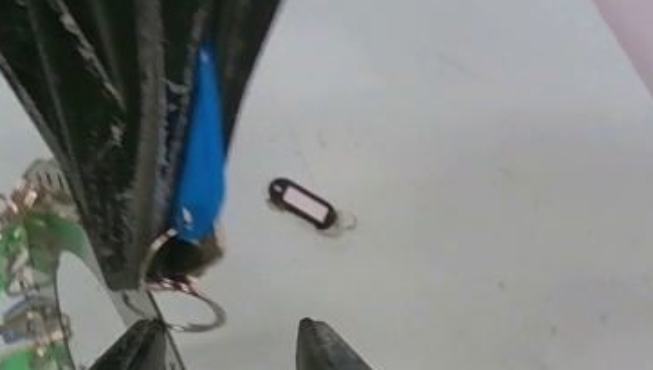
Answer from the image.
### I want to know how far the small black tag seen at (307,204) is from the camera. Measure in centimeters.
It's 50.9 centimetres away.

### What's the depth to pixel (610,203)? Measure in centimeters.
Depth: 65.4 centimetres.

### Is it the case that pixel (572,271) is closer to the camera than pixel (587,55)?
Yes

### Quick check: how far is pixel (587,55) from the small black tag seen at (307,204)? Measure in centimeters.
~37.9 centimetres

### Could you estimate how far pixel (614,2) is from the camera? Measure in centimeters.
81.0 centimetres.

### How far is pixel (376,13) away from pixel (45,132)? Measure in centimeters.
Straight line: 53.3 centimetres.

